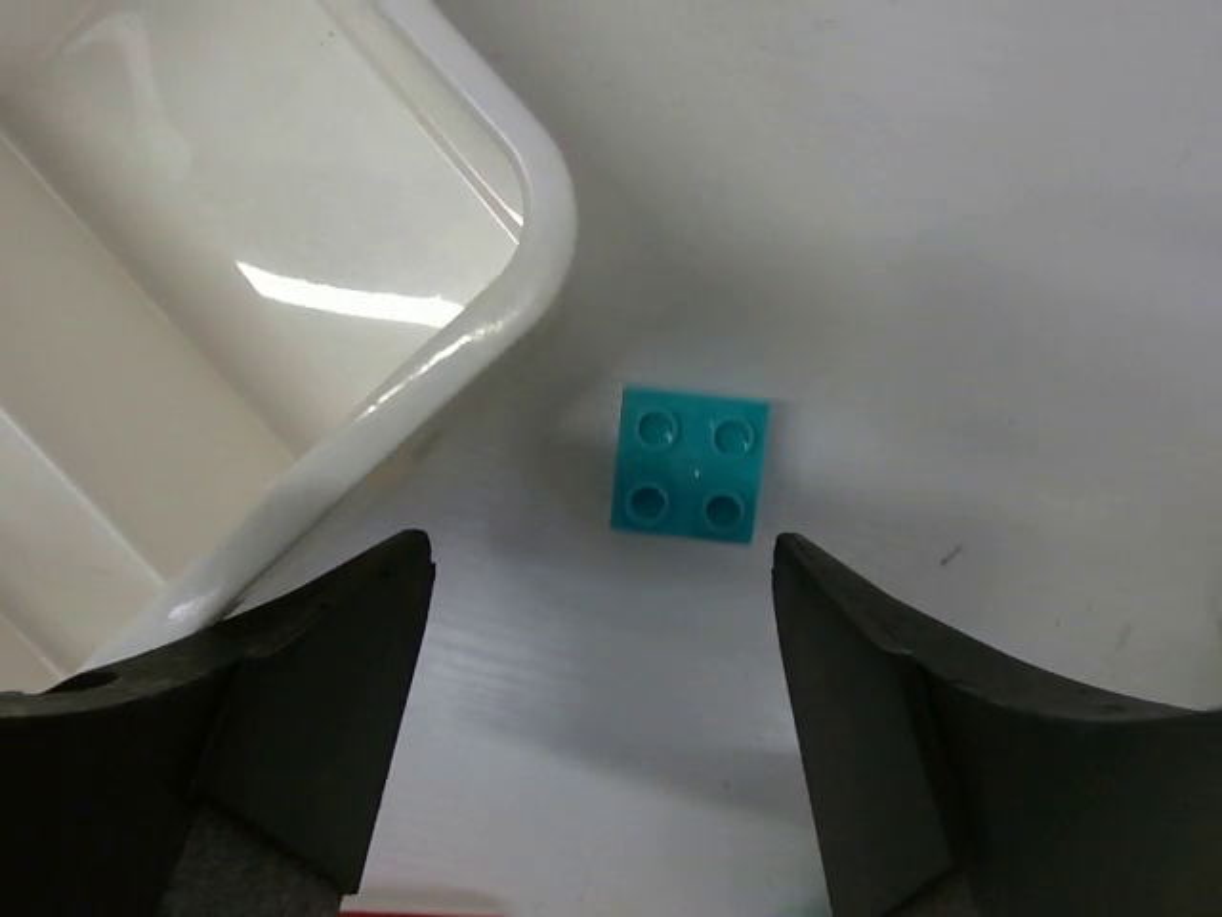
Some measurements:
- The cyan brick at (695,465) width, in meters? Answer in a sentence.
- The width of the cyan brick at (695,465) is 0.031 m.
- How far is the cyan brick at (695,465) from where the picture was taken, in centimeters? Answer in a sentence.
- The range from the camera to the cyan brick at (695,465) is 16.1 cm.
